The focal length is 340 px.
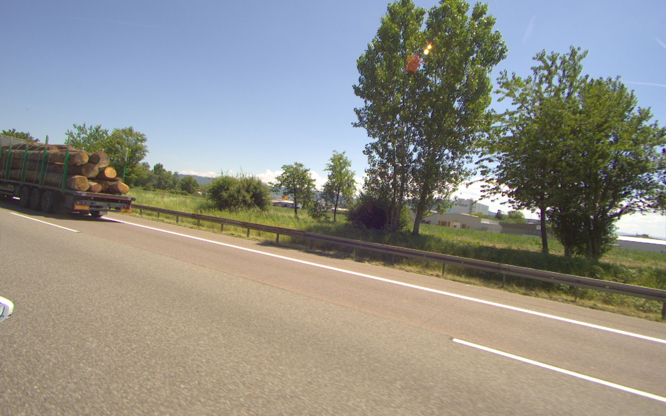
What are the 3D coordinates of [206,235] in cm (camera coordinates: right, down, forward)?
(-603, 84, 1611)

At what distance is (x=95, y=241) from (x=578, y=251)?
19.5m

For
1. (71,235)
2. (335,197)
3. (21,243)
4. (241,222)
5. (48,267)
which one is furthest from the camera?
(335,197)

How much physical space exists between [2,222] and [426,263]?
50.4ft

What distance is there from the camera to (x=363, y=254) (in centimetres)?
1605

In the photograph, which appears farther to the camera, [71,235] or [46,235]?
[71,235]

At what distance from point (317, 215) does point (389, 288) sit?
14.5 m

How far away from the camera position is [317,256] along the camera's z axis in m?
13.7

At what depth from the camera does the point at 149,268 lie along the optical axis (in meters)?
7.22

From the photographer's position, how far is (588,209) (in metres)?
13.8

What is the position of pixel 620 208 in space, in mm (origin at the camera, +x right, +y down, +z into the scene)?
(12736, -360, 15260)

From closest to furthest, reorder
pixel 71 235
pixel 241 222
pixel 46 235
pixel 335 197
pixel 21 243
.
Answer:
pixel 21 243 → pixel 46 235 → pixel 71 235 → pixel 241 222 → pixel 335 197

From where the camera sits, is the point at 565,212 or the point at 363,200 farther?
the point at 363,200

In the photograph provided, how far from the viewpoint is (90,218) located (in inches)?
677

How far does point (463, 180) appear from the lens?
17987mm

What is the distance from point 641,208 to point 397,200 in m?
10.7

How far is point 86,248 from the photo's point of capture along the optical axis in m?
8.55

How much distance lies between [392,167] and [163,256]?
1426cm

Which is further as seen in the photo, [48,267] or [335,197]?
[335,197]

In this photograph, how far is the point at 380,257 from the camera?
50.9ft

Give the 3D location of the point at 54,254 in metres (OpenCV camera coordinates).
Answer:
(-5.93, 0.77, 7.26)

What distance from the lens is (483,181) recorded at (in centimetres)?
1725

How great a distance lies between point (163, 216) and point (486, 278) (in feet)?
70.2
